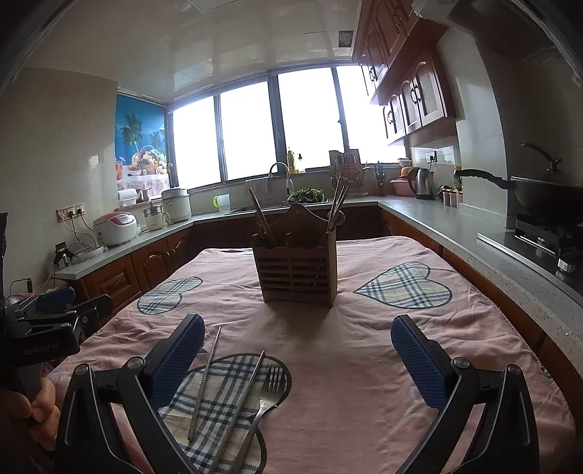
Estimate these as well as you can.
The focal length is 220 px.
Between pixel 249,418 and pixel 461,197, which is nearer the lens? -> pixel 249,418
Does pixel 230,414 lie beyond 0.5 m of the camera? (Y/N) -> N.
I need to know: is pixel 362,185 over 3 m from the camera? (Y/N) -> N.
